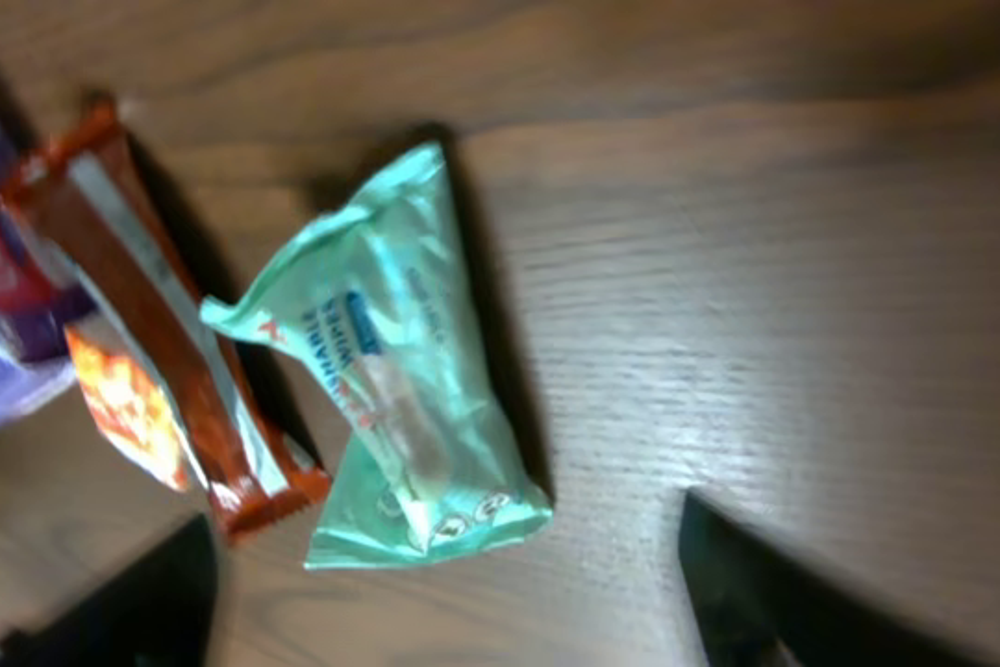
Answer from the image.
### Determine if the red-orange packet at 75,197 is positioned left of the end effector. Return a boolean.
True

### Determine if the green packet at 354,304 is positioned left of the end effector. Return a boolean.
True

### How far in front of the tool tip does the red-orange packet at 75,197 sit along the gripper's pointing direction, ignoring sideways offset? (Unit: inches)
Around 5.4 inches

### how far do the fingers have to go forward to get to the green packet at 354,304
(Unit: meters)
Around 0.076 meters

